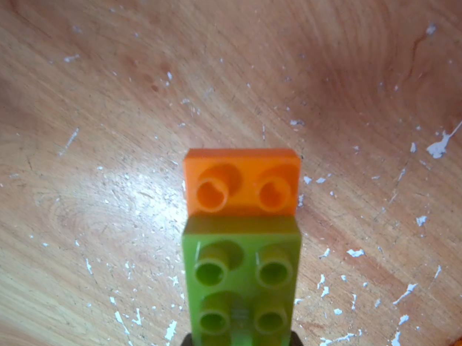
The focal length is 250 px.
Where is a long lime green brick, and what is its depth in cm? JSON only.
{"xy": [242, 253], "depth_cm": 6.9}
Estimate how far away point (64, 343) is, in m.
0.214
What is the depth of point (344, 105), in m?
0.138
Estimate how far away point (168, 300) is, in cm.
19.3
